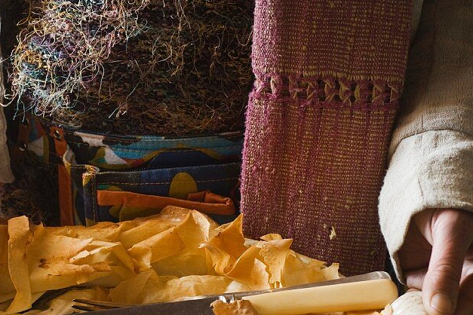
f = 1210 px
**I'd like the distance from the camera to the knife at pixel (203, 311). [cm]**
76.1

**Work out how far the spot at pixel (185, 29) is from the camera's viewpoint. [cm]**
82.3

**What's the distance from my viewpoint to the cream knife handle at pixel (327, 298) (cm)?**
75.7

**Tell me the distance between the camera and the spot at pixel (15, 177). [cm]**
94.6

